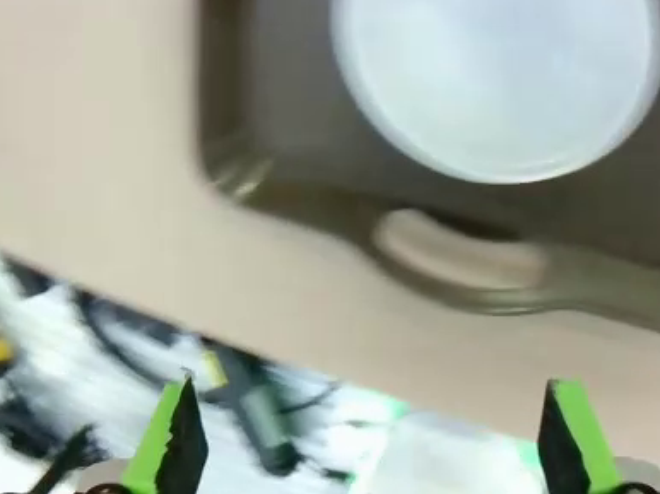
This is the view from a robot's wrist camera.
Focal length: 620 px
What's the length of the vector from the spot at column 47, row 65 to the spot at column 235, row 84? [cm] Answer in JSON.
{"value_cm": 14.5}

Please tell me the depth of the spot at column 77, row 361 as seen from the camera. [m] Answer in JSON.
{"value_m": 0.760}

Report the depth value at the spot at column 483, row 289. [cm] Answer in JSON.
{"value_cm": 29.0}

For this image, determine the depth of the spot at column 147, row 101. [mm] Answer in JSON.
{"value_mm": 342}

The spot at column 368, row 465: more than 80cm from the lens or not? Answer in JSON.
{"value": false}

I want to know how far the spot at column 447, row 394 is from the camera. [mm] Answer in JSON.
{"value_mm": 369}

